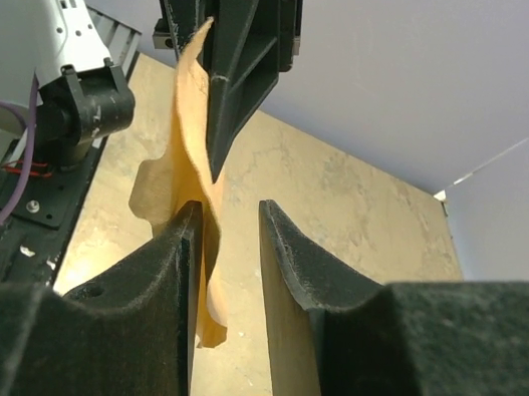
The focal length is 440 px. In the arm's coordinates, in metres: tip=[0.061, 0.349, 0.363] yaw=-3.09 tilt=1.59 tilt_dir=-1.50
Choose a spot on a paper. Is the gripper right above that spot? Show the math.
Paper: at (175, 175)
Going straight down, the gripper lands: below the image
Gap right in the image ≈ -0.022 m
Gap up in the image ≈ 0.003 m
Image right, in the arm's axes = (cos(yaw), sin(yaw)) = (cos(-3.09), sin(-3.09)) = (-0.999, -0.052)
Image up, in the arm's axes = (-sin(yaw), cos(yaw)) = (0.052, -0.999)
Move = gap right * image right + gap up * image up = -0.022 * (-0.999, -0.052) + 0.003 * (0.052, -0.999) = (0.022, -0.002) m
Goal = tip + move = (0.061, 0.349) + (0.022, -0.002) = (0.083, 0.347) m
Length of the move = sqrt(0.022^2 + (-0.002)^2) = 0.022 m
Lined up (within 0.02 m)? 0.022 >= 0.02, so no
